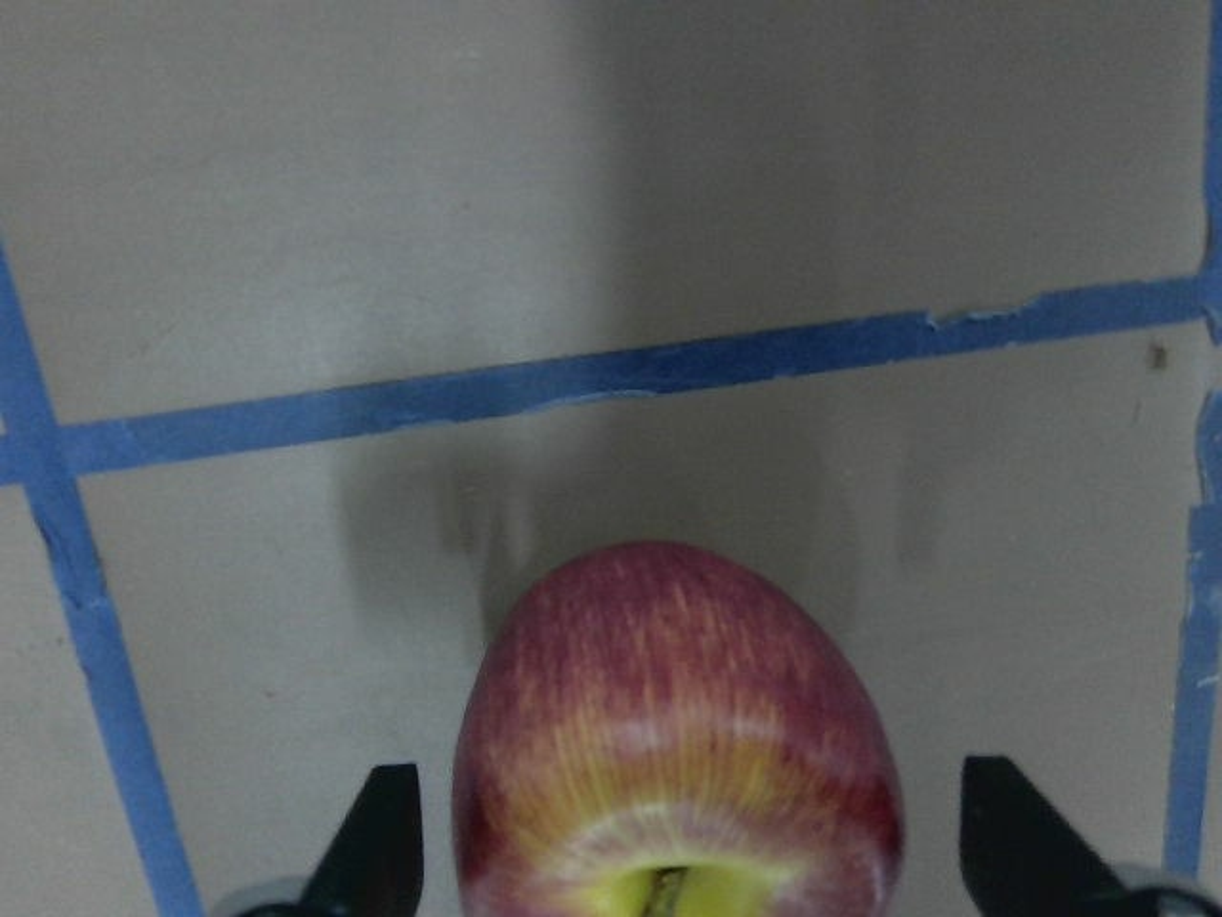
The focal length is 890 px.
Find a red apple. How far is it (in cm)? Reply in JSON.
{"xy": [673, 744], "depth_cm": 12.8}
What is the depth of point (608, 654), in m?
0.139
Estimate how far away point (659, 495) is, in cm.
18.4
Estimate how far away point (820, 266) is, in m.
0.173
